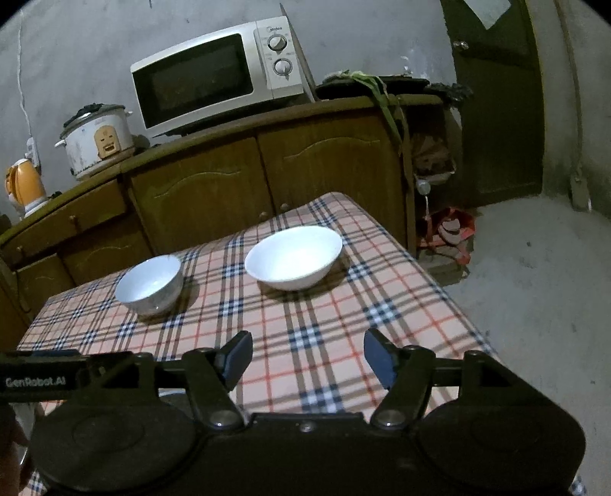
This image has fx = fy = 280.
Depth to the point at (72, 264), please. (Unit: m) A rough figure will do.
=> 0.73
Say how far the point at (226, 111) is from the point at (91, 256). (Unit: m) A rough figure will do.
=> 0.62
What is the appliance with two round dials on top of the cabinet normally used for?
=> Heating or cooking food
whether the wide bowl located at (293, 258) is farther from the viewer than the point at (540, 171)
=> no
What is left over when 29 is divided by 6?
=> Dividing 29 by 6 leaves a remainder of 5.
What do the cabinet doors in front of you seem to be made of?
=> Brown wood
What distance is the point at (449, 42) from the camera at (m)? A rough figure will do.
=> 0.92
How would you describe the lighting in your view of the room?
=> Rather dim and slightly cool
